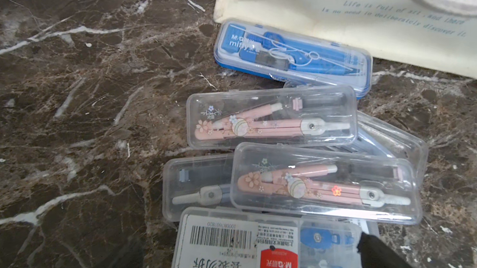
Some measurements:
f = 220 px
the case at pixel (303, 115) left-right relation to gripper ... right
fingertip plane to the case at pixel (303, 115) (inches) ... 4
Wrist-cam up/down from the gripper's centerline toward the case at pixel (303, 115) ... up
